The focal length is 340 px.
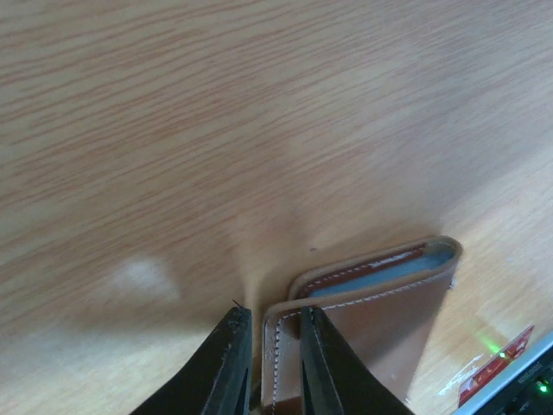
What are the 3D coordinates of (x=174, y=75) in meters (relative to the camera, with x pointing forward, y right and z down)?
(0.059, -0.018, -0.023)

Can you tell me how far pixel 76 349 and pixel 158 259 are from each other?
0.03 meters

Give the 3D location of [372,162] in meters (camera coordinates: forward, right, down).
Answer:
(0.094, 0.028, -0.012)

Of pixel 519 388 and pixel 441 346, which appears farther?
pixel 519 388

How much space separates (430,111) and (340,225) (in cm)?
4.1

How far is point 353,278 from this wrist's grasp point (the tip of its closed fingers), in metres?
0.03

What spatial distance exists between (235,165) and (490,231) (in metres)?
0.14

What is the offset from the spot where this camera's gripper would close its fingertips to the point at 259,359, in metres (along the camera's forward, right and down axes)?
(0.017, -0.005, 0.018)

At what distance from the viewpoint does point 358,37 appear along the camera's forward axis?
0.240 feet

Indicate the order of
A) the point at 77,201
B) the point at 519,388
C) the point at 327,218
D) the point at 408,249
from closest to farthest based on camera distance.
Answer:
the point at 77,201, the point at 327,218, the point at 408,249, the point at 519,388

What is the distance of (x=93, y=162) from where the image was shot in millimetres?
60

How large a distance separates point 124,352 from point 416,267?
0.09 m

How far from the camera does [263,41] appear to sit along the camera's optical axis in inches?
2.52

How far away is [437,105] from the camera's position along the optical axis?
96mm

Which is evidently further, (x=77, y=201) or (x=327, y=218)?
(x=327, y=218)

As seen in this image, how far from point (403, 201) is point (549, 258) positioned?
17.6 centimetres

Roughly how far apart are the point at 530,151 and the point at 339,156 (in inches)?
3.90

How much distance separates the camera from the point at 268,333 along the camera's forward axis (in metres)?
0.10

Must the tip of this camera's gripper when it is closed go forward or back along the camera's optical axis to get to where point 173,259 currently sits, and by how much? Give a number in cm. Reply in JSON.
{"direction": "back", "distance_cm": 1.7}

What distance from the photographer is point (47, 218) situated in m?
0.06

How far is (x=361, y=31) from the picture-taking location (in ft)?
0.24

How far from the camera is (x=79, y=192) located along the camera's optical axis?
0.06 m

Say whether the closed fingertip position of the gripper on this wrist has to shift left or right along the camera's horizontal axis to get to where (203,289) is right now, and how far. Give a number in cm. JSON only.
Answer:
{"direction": "left", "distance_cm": 1.9}

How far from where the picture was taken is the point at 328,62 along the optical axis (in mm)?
73

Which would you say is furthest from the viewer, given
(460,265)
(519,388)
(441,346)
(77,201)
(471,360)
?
(519,388)

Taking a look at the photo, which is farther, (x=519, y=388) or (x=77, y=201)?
(x=519, y=388)

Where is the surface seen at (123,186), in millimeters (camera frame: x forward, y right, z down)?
(64, -29, -4)
